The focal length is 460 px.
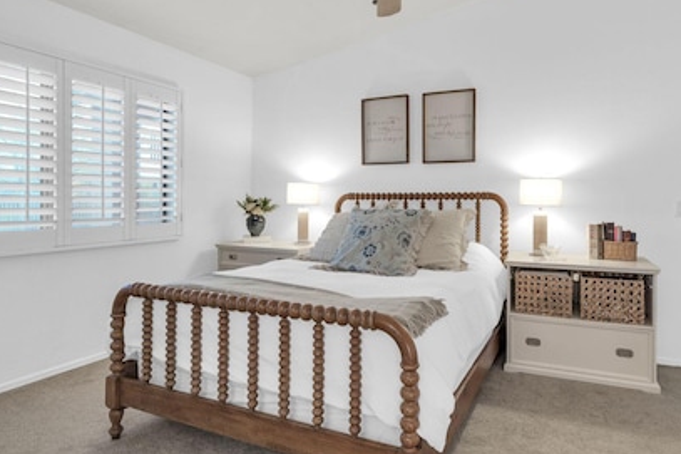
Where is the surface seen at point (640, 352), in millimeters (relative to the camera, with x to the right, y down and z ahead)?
(1928, 802, 2761)

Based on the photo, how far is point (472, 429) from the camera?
2.38 meters

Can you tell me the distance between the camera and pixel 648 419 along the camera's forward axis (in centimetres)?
239

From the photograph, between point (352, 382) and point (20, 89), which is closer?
point (352, 382)

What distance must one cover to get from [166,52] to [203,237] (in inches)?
65.5

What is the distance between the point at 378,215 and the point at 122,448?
1977mm

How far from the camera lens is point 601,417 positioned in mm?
2436

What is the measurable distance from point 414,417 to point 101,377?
2510 millimetres

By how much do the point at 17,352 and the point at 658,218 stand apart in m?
4.47

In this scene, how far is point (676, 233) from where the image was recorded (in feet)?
10.1

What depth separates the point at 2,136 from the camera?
9.79 ft

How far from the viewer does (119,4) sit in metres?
3.31

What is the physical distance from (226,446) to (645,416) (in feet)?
7.36

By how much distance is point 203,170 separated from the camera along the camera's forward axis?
4.46m

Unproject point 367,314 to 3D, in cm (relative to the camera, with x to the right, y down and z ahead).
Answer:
(11, 32, 172)

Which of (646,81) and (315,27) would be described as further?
(315,27)

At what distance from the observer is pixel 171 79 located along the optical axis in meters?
4.08

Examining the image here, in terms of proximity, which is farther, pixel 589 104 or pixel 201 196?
pixel 201 196

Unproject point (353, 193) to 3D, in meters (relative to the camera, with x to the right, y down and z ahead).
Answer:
(0.15, -0.33, 4.35)

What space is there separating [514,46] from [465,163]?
1044 mm

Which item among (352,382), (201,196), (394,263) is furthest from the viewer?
(201,196)

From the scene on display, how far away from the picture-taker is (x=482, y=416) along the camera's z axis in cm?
253

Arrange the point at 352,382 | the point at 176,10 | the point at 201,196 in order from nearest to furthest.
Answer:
the point at 352,382 → the point at 176,10 → the point at 201,196
